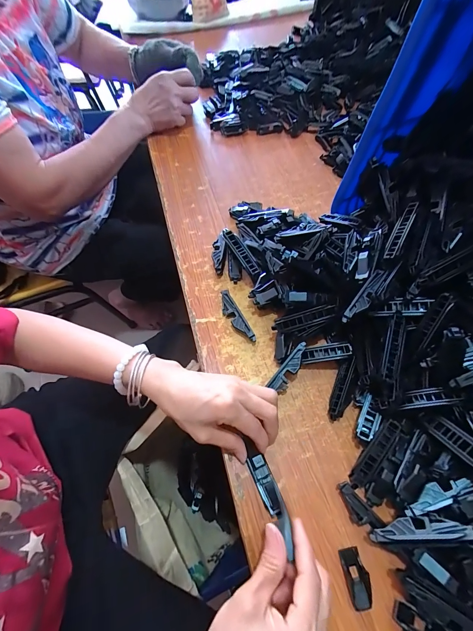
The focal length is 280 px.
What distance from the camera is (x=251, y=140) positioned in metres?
0.571

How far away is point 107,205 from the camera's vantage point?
0.690m

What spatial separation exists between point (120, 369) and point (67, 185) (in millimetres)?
351

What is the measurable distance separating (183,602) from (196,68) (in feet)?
2.760

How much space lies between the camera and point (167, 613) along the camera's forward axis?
35.9 cm

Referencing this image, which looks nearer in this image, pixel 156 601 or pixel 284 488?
pixel 284 488

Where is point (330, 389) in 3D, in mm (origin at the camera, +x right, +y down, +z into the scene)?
(114, 89, 340)

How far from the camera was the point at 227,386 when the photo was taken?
27.1 centimetres

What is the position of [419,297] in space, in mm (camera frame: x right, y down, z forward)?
(203, -20, 310)

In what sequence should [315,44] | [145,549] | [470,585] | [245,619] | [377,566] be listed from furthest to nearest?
[315,44] → [145,549] → [377,566] → [470,585] → [245,619]

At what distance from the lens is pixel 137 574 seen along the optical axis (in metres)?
0.388

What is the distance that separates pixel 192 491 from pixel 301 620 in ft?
1.694

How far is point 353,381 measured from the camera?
0.322 meters

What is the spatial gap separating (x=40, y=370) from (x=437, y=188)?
0.505 m

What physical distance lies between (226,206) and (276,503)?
1.380 ft

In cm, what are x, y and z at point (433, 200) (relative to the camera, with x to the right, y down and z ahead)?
(23.5, -13.8, 33.5)

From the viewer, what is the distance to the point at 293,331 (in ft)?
1.123

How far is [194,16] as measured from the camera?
0.754 m

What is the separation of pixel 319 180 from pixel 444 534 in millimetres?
512

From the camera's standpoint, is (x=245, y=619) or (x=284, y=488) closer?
(x=245, y=619)

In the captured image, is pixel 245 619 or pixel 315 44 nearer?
pixel 245 619

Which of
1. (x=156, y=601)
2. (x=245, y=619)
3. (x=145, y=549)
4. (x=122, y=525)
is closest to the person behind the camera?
(x=245, y=619)

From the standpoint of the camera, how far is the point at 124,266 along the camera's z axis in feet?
2.277
